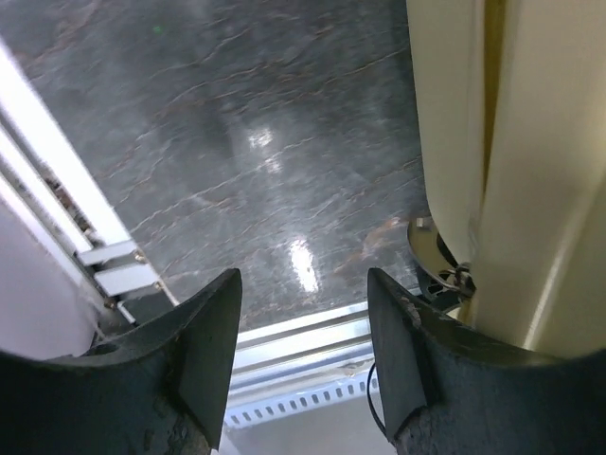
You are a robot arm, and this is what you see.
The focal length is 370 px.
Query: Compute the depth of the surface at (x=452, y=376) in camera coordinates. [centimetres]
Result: Roughly 6 cm from the viewpoint.
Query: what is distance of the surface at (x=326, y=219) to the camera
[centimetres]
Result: 22 cm, roughly.
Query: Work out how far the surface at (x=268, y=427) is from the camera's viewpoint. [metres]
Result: 0.36 m, roughly.
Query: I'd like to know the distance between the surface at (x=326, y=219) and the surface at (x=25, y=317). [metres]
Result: Somewhere around 0.20 m.
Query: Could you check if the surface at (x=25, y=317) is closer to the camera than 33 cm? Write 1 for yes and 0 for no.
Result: 1
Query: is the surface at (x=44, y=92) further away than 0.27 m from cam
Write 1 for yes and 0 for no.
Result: 0
